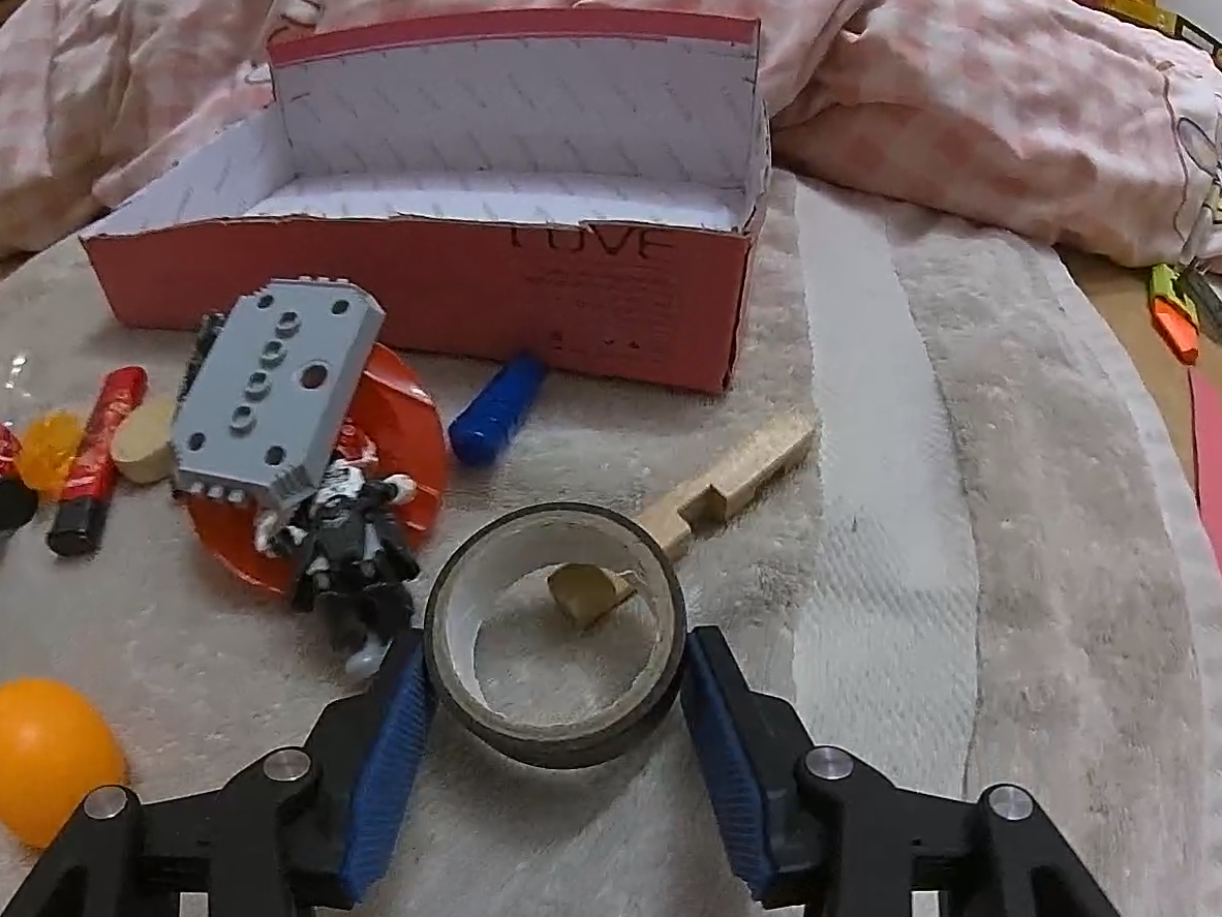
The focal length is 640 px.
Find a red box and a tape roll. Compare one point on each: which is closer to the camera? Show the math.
Red box: at (552, 183), depth ≈ 29.6 cm
Tape roll: at (536, 538), depth ≈ 12.3 cm
Depths: 12.3 < 29.6
Closer to the camera: tape roll
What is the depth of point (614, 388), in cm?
19.0
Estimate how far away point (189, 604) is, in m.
0.145
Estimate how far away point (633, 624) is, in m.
0.137
